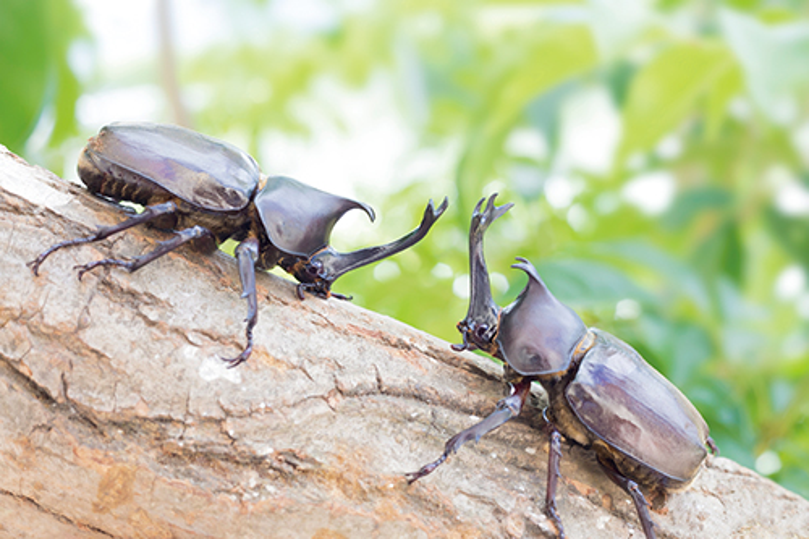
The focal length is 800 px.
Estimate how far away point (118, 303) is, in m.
0.117
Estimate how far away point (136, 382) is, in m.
0.112
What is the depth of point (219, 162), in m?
0.131
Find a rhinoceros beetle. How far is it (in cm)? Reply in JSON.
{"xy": [224, 207], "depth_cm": 13.0}
